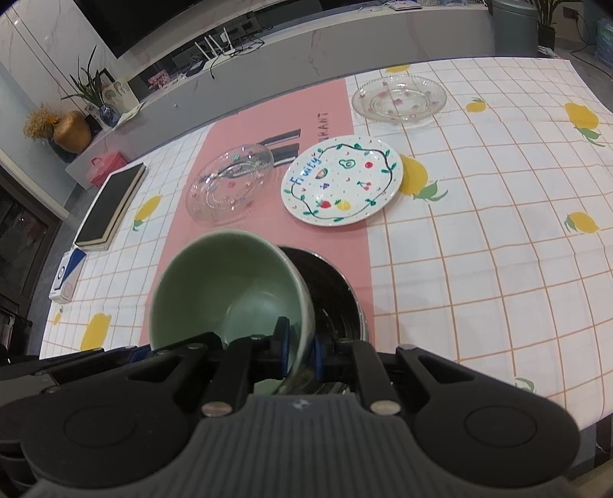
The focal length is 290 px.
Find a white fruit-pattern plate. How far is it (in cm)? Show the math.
Pixel: (341, 180)
Edges: (281, 195), (402, 165)
Size in the image = √((402 - 281)² + (195 - 165)²) = 125 px
Actual size ≈ 14.5 cm
Depth = focal length × actual size / size in the image = 290 × 14.5 / 125 = 33.6 cm
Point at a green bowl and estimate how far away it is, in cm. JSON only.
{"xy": [230, 284], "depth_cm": 16.1}
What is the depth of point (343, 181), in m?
0.326
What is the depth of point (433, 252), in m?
0.251
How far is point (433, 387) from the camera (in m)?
0.062
